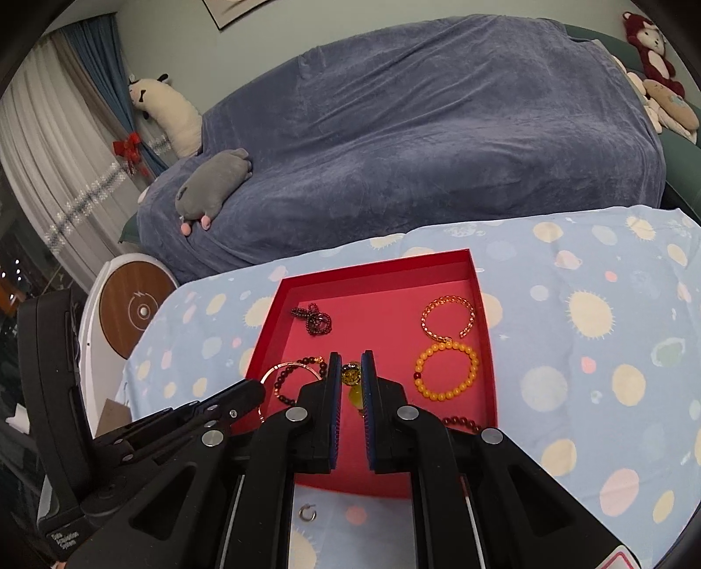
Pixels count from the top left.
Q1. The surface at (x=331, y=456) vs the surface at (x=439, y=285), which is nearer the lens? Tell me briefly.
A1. Closer: the surface at (x=331, y=456)

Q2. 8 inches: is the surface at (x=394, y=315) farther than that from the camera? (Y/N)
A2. Y

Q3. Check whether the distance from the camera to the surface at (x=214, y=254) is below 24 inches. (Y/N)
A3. N

